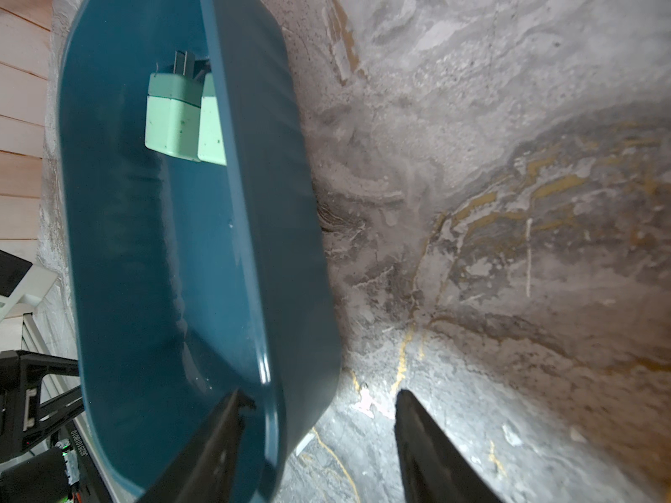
**Question:** For this image, is the camera closer to the point at 78,112 or not, when compared with the point at 447,358? True or false?
**Answer:** False

**Question:** For this image, is the camera closer to the point at 477,165 or not, when compared with the point at 347,300? True or false?
**Answer:** True

**Question:** How long would a straight line from the point at 477,165 to the point at 497,263 be? Answer in cm. Tell me briefly.
**Answer:** The distance from the point at 477,165 to the point at 497,263 is 4cm.

**Question:** Depth estimate for the point at 416,29, please. Answer in cm. Tell me briefly.
**Answer:** From the lens, the point at 416,29 is about 12cm away.

**Question:** What is the depth value of the point at 497,263? Answer in cm. Tell me briefly.
**Answer:** The camera is separated from the point at 497,263 by 11cm.

**Question:** So how far away from us is the point at 512,211 in this picture? Answer in cm. Tell me briefly.
**Answer:** From where the picture was taken, the point at 512,211 is about 11cm away.

